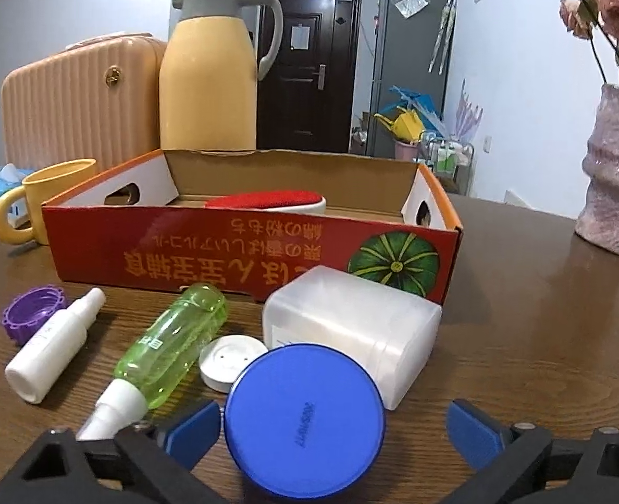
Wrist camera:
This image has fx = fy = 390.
From the surface at 40,452, how far is the round blue lid near 303,426 (m)? Leave out the unit.
0.087
How far into the scene is the green bottle near 173,347, counting from the camera (m)? Leave out the unit.
0.188
From where this photo was taken, how far away is the dark wood-grain bench near 569,352 (m)? Leave out the unit.
0.232
How far away from the viewer does the frosted plastic container near 355,321 sit (m)? Leave out the unit.
0.193
Estimate the real-world distance between the surface at 128,380 and the surface at 430,23. Give it in m. Leave out the unit.
3.105
how far away is the green bottle near 173,347 from the dark wood-grain bench near 569,352
Give it in m. Leave out the unit.
0.266
How far would I have to move to get from the frosted plastic container near 355,321 to the surface at 190,448 in a straight line (m)? Leave out the unit.
0.113
The round blue lid near 303,426 — depth (m)? Leave out the unit.
0.124
